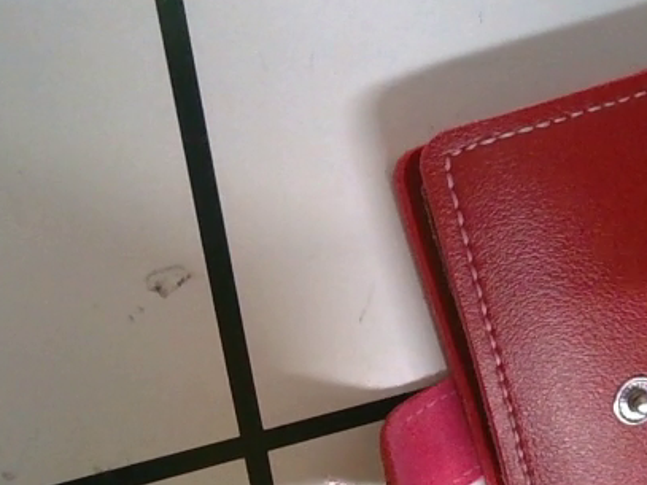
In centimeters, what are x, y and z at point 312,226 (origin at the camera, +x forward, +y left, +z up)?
(10.5, 0.2, 0.2)

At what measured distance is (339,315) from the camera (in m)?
0.107

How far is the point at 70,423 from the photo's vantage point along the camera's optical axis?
0.098m

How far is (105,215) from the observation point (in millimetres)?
97

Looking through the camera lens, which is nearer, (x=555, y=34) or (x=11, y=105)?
(x=11, y=105)

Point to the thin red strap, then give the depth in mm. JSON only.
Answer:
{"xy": [433, 439], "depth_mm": 108}

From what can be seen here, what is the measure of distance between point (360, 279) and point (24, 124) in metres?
0.055

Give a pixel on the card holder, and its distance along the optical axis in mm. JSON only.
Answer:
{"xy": [623, 329], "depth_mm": 102}

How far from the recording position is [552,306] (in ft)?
0.327

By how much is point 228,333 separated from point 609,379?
0.214ft

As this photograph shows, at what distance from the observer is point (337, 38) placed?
0.341ft

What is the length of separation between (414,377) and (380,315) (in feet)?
0.045

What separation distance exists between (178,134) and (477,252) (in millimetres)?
49

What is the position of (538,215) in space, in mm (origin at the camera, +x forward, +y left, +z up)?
(98, -34, 4)

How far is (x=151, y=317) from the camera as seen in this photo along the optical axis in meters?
0.100

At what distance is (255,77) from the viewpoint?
0.101 m

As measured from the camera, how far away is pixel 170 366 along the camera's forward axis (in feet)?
0.331
